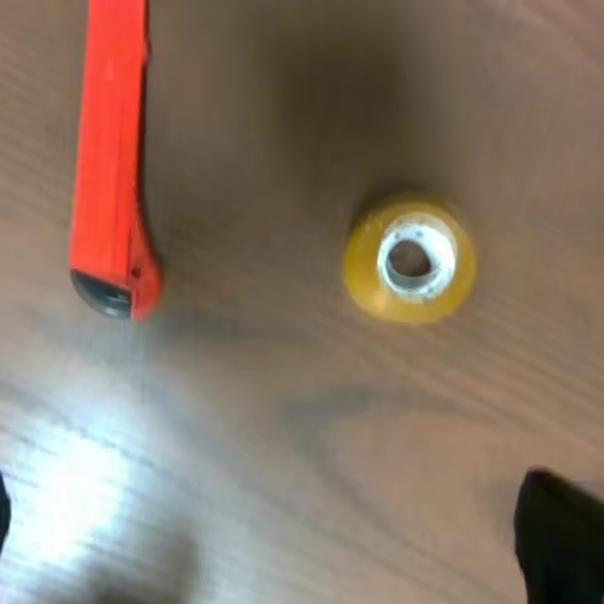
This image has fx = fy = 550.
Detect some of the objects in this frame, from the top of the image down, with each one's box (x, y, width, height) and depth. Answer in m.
- red utility knife: [70, 0, 91, 320], 0.227 m
- yellow tape roll: [344, 193, 132, 131], 0.260 m

